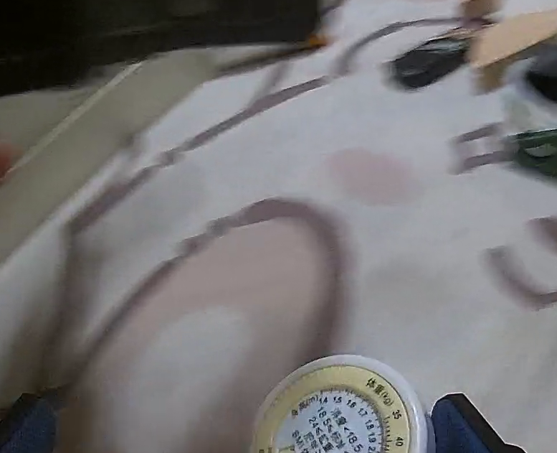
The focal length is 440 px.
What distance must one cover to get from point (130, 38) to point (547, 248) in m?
0.137

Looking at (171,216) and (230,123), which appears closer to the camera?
(171,216)

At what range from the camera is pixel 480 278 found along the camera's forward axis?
133 mm

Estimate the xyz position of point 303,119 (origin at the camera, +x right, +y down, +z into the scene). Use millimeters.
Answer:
(14, -57, 230)

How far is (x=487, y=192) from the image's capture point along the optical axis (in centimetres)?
15.5

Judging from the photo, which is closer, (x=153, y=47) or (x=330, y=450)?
(x=153, y=47)

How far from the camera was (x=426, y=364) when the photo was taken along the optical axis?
12.2cm

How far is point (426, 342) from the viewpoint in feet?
0.415

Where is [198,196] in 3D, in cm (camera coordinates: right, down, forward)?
(-4.0, -1.5, 21.7)

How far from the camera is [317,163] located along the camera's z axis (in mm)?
202

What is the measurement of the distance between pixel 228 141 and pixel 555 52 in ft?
0.579

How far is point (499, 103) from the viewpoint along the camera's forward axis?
0.184m

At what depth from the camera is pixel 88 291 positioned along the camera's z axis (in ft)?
0.653

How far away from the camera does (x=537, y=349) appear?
110mm

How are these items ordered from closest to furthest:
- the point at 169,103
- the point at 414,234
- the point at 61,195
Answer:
the point at 414,234 < the point at 61,195 < the point at 169,103

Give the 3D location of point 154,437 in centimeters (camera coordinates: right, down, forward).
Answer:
(-4.2, 7.2, 13.5)

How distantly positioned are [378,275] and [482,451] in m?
0.078

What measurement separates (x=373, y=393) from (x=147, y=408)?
8.4cm

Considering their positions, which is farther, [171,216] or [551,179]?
[171,216]

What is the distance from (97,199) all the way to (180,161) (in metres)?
0.057

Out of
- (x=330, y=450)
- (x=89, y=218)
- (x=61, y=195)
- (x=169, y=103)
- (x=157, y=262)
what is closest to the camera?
(x=330, y=450)

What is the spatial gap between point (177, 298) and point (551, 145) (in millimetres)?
160

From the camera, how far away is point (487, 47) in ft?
0.636
